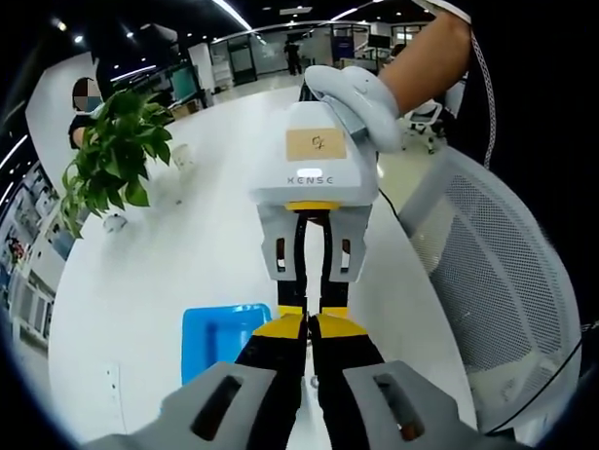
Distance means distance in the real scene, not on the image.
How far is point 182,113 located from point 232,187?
260.5 centimetres

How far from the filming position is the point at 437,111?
4.579 feet

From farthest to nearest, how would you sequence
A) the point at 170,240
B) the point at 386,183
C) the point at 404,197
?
1. the point at 386,183
2. the point at 404,197
3. the point at 170,240

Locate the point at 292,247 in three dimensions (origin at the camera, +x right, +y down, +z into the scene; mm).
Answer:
(-5, 17, 155)

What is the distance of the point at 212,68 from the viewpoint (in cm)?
434.2

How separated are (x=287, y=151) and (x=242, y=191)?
0.404 m

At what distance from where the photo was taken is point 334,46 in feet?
12.423

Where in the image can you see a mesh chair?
(499, 290)

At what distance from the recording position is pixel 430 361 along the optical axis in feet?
0.595

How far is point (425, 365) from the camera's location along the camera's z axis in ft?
0.592

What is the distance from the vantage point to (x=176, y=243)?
0.384 metres

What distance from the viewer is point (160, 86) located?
3617 millimetres

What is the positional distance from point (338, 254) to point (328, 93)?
109mm

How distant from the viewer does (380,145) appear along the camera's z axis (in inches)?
3.48

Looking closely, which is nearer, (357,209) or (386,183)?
(357,209)

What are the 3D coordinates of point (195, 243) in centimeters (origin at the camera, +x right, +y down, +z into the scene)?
(-21.0, 3.9, 37.6)

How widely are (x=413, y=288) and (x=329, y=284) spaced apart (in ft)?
0.602

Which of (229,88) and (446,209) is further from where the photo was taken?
(229,88)
